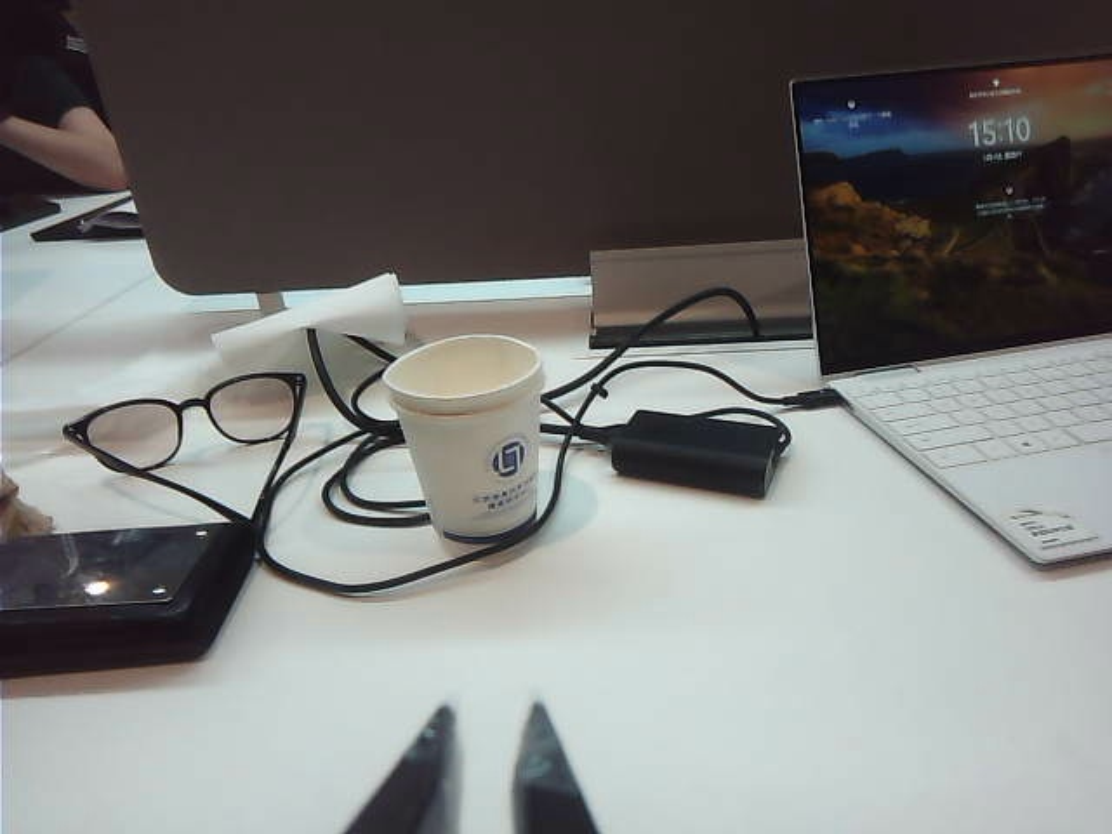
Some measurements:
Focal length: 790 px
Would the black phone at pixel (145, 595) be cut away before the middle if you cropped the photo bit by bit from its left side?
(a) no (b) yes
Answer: b
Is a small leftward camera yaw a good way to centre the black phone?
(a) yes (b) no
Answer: a
